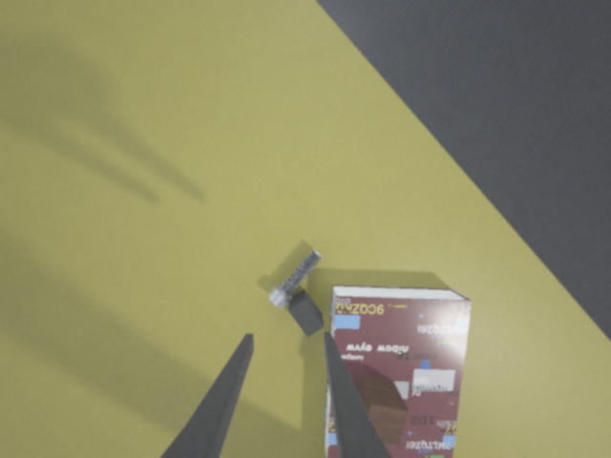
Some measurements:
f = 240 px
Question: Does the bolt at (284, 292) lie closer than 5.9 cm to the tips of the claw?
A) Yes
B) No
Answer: B

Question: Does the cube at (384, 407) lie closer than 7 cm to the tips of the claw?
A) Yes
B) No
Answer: B

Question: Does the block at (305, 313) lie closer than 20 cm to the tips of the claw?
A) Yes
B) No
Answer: A

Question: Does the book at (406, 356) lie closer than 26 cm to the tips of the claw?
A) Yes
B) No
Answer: A

